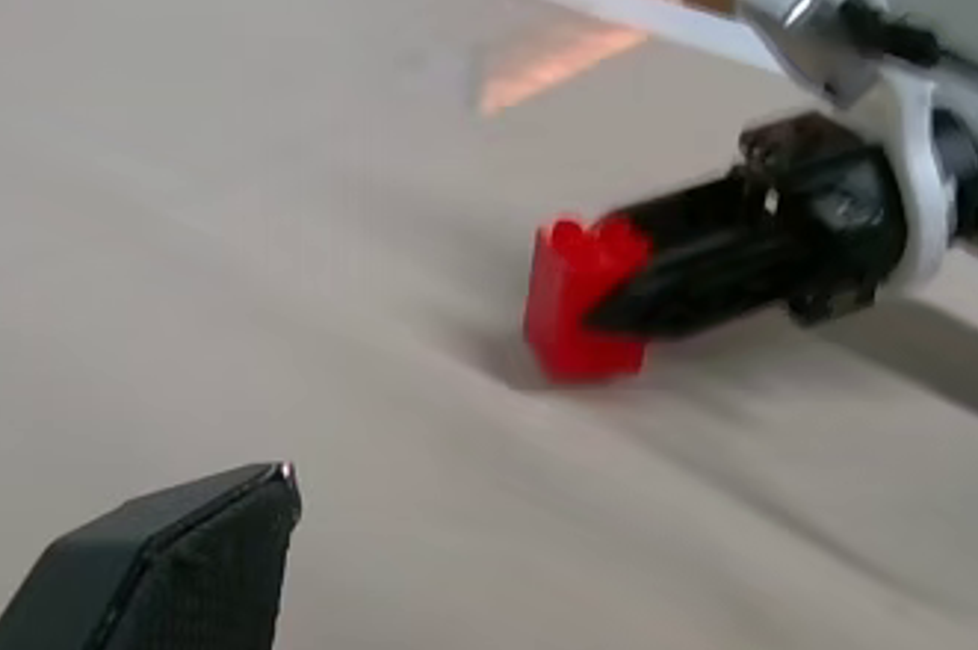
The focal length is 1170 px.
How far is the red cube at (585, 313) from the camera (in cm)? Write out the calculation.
Real span: about 4.9 cm
Opposite edges: (581, 381), (591, 222)
Span in the image = sqrt((591 - 581)^2 + (381 - 222)^2) = 159 px
Depth = focal length * real span / span in the image = 1170 * 4.9 / 159 = 36.1 cm
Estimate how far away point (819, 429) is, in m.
0.37
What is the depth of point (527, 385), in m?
0.36
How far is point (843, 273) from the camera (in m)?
0.36
